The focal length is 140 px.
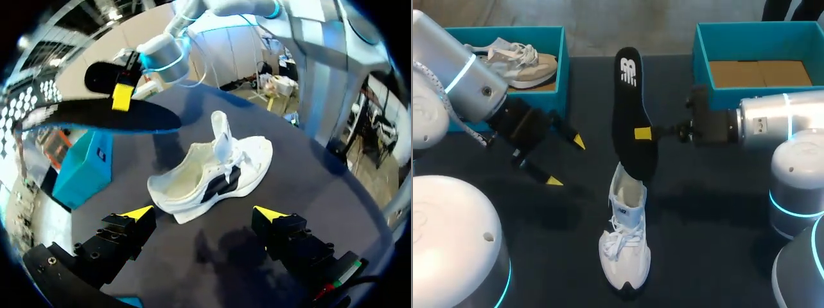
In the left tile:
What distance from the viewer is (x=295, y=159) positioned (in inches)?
11.84

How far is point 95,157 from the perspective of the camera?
377 millimetres

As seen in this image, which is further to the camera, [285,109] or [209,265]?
[285,109]

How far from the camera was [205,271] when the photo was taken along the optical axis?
19.4 centimetres

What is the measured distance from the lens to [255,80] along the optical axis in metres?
2.154

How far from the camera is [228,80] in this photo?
226.9 centimetres

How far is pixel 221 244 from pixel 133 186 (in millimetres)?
312

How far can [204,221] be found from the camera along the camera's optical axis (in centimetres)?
26.9

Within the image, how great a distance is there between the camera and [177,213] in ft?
0.835

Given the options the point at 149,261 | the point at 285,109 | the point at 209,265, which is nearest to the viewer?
the point at 209,265

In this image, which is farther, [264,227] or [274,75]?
[274,75]

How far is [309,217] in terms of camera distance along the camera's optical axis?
0.662 ft

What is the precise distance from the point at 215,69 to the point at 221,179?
2413 mm

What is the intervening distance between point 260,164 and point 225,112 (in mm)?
313

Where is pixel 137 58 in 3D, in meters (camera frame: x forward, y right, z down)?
(0.159, -0.110, -0.164)

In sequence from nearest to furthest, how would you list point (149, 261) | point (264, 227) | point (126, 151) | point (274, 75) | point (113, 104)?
point (264, 227) < point (113, 104) < point (149, 261) < point (126, 151) < point (274, 75)

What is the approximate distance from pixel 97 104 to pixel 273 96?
2299mm

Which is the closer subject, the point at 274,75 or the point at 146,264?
the point at 146,264

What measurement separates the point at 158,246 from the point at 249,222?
206 millimetres

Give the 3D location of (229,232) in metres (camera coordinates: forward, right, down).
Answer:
(0.240, 0.051, 0.152)

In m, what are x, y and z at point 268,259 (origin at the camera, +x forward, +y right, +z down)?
(0.180, 0.121, 0.193)

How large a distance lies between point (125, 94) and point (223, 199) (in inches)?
10.74

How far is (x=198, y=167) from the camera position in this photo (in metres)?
0.283
